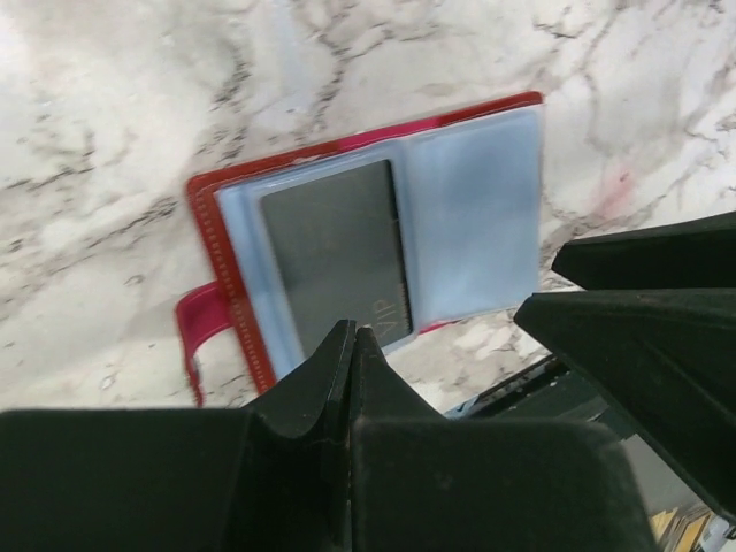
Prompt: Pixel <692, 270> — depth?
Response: 14.3 cm

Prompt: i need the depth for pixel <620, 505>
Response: 2.9 cm

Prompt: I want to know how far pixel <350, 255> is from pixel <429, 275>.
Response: 4.4 cm

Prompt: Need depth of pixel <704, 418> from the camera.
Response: 12.2 cm

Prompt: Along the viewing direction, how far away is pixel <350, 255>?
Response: 18.3 cm

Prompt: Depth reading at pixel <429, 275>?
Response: 20.7 cm

